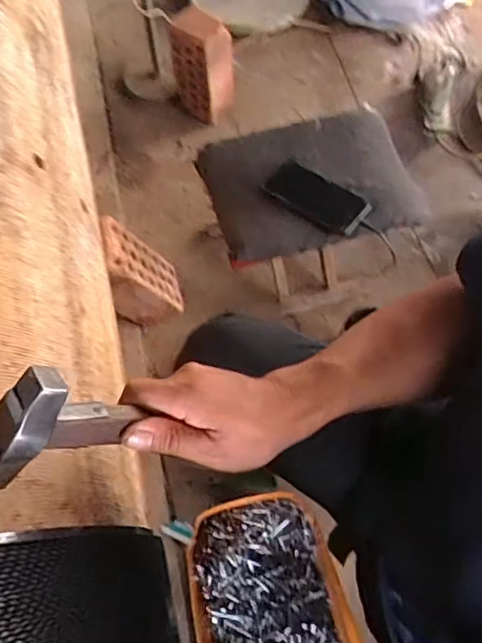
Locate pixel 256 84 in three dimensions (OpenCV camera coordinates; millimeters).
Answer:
(38, -585, 1297)

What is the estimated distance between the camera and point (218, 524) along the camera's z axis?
20.15 inches

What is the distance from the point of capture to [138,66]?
1305 mm

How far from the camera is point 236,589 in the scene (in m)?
0.49

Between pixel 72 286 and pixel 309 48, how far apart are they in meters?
1.10

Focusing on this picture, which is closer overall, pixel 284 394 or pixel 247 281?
pixel 284 394

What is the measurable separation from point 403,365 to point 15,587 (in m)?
0.32

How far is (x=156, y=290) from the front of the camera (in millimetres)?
943

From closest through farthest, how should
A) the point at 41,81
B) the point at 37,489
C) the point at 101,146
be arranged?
the point at 37,489 < the point at 41,81 < the point at 101,146

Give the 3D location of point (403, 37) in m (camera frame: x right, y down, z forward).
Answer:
(0.406, -0.711, 1.323)

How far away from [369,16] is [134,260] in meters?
0.94

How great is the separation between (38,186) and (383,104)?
1.05 metres

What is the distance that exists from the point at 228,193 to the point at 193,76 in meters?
0.47

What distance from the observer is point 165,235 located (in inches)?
44.95

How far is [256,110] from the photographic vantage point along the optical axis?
1.31 meters

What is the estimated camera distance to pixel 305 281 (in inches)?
42.85

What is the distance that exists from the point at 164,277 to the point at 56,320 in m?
0.54

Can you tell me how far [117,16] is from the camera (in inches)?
55.63

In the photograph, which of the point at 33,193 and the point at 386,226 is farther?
the point at 386,226

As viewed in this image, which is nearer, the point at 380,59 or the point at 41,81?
the point at 41,81

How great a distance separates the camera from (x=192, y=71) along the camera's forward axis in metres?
1.14

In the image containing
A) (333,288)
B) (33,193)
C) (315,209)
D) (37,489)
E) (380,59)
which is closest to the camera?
(37,489)

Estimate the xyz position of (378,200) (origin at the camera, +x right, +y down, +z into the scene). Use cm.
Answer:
(21.2, -18.9, 82.8)
